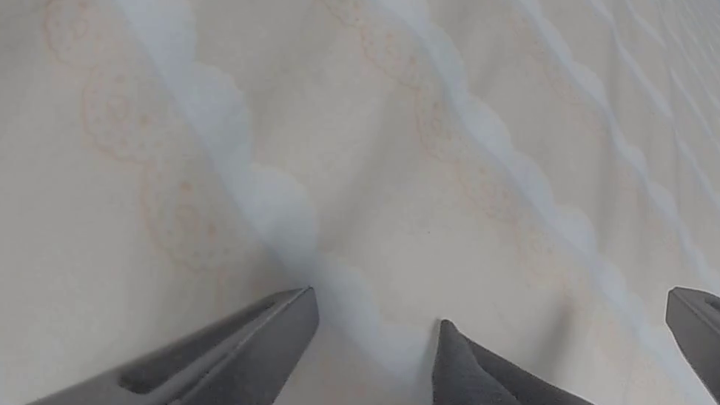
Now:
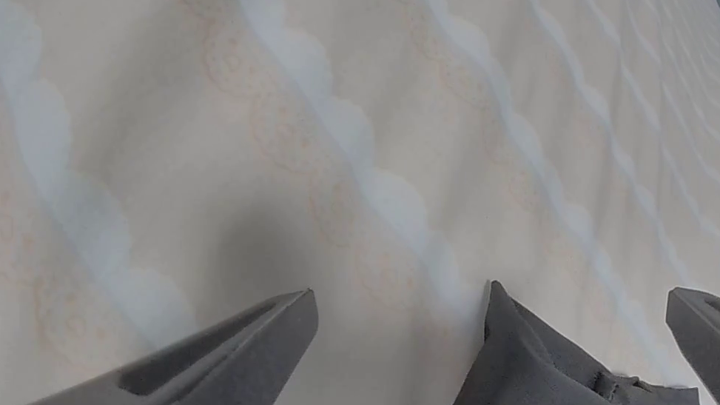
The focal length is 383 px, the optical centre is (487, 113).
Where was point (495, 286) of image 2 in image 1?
[445, 327]
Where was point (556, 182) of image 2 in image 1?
[536, 180]
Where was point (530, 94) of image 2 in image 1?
[495, 69]
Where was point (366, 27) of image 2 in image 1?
out of view
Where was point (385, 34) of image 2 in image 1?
out of view
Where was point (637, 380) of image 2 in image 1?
out of view
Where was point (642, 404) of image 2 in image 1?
out of view
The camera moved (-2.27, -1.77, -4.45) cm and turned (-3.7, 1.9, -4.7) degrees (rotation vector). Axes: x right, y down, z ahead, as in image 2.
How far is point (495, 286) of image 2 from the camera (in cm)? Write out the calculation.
In image 1: (445, 327)
Lens distortion: too large to triangulate
Depth by eye ≈ 14.5 cm
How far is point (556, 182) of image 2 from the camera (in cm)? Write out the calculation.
In image 1: (536, 180)
Lens distortion: small
Corrected for the turn = (536, 180) rotated by (3.7, -1.9, 4.7) degrees = (518, 158)
Disparity in x = 518 − 556 = -38 px
Pixels from centre = 518 − 487 = 31 px
Depth = (focal length × move right − pixels from centre × move ahead) ÷ disparity = (383 × (-2.27) − 31 × (-4.45)) ÷ (-38) = (-869.41 − (-137.95)) ÷ (-38) = -731.46 ÷ (-38) = 19.2 cm
